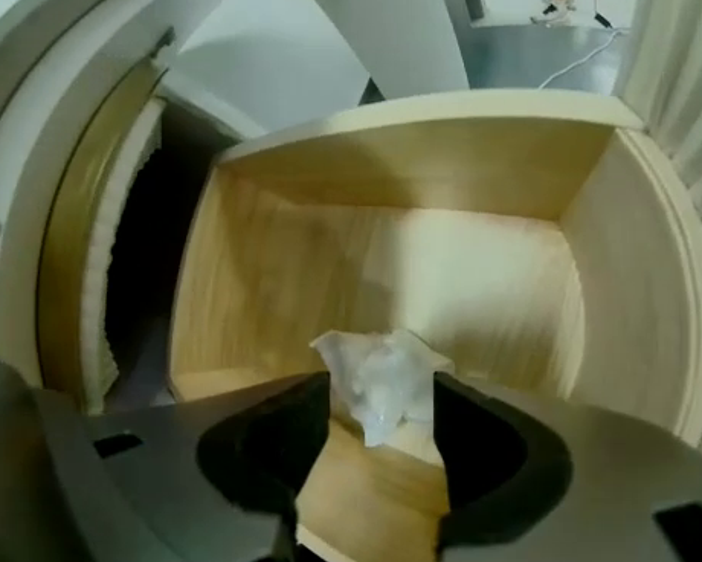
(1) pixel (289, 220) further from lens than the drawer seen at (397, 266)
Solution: yes
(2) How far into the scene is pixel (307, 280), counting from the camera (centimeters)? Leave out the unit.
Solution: 23.9
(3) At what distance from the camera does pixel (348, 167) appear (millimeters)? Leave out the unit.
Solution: 139
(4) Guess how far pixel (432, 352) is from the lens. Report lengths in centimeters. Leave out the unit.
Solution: 16.1
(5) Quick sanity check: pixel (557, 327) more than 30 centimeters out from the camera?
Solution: no
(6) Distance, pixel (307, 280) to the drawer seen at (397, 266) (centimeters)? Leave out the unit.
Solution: 10.0
